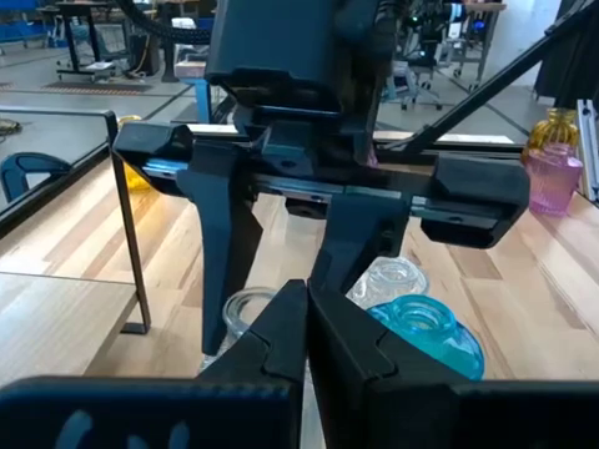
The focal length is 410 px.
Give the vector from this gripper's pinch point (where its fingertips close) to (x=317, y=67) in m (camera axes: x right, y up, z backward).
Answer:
(0.003, 0.070, -0.021)

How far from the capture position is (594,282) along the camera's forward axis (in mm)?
413

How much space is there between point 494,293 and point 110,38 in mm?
6309

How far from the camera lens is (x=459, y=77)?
4.870 meters

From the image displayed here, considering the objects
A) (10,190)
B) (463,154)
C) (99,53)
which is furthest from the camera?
(99,53)

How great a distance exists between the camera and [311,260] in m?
0.431

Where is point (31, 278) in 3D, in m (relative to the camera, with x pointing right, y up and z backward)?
(-0.214, -0.043, -0.307)

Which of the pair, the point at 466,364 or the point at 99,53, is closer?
the point at 466,364

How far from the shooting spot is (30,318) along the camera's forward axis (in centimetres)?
27.1

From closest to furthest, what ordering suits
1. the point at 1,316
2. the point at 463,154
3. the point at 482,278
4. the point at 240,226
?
the point at 240,226 < the point at 1,316 < the point at 482,278 < the point at 463,154

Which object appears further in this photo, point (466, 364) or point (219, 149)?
point (466, 364)

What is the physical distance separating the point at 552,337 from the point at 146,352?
0.329 m

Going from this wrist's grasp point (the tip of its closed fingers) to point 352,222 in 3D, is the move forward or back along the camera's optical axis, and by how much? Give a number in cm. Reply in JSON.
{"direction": "forward", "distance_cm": 5.6}

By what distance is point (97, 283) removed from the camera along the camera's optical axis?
1.004 feet

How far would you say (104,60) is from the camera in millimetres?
5363

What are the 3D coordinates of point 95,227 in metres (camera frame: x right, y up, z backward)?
(-0.246, -0.004, -0.471)

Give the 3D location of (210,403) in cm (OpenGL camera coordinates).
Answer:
(-0.8, -1.5, -3.4)

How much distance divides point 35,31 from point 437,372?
6.678m

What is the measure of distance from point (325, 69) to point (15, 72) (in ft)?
20.735

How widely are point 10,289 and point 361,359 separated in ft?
1.073

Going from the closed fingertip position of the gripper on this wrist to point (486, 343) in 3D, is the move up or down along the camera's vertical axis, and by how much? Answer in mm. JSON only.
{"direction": "down", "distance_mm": 76}

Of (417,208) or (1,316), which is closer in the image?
(417,208)

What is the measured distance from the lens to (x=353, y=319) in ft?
0.261

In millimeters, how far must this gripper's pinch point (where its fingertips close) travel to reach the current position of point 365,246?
62

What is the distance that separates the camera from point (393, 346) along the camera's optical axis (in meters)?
0.070

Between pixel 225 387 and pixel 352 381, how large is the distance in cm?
3.7

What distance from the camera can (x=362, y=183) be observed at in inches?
6.95
